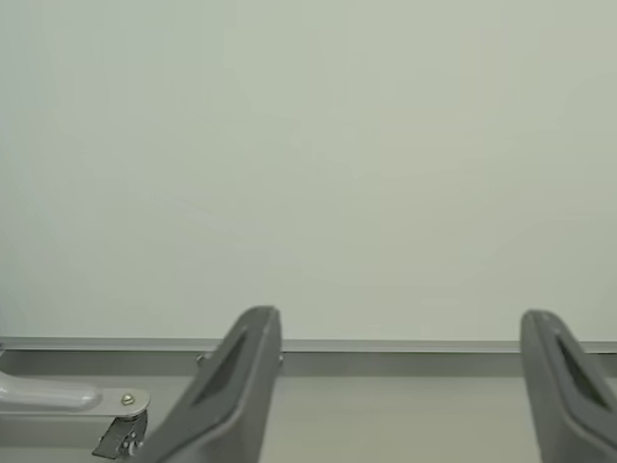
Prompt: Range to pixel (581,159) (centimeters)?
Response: 71.0

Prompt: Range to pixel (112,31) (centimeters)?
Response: 67.8

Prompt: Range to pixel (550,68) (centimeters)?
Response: 67.0

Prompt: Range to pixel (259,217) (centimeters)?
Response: 76.1

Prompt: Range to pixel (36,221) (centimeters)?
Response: 77.4

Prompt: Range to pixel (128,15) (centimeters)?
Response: 67.1

